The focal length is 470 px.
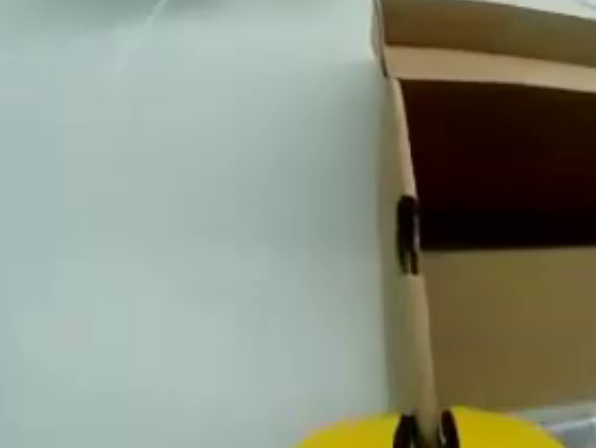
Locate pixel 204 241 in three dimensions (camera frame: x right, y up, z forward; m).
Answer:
(-0.051, -0.010, 0.250)

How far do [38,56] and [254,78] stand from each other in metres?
0.249

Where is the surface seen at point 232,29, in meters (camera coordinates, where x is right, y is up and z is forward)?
(-0.063, 0.164, 0.377)

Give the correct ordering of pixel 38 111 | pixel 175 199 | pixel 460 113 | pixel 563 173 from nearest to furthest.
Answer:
pixel 460 113
pixel 563 173
pixel 175 199
pixel 38 111

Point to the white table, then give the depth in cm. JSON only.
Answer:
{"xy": [36, 188], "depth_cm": 28.6}

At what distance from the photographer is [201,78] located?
33.8cm

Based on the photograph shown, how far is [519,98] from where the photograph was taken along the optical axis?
173 millimetres

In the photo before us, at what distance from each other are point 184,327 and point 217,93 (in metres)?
0.175

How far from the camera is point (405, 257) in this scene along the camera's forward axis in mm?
136

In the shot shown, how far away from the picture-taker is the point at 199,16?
0.399 metres

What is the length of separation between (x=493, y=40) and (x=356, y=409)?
0.270 m

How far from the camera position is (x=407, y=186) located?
14.1cm

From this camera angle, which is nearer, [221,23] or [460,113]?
[460,113]

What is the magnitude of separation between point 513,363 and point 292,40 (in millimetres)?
292

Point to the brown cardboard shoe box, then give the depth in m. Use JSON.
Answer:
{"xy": [588, 321], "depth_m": 0.196}

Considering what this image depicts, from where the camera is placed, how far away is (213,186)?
0.272 meters

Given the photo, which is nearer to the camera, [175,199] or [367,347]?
[367,347]

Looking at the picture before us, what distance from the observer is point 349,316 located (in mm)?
217

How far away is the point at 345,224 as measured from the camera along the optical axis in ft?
0.815
